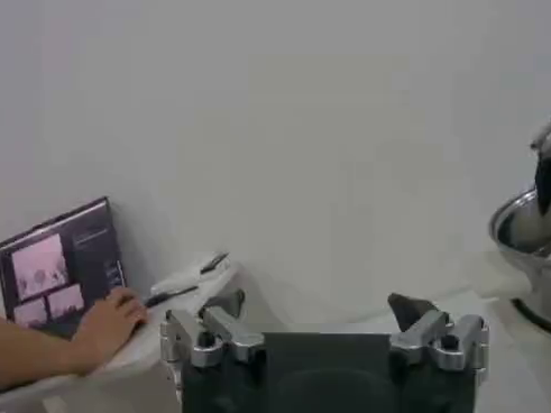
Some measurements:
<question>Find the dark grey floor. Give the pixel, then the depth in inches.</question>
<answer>dark grey floor not visible</answer>
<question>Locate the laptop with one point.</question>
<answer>55,264</answer>
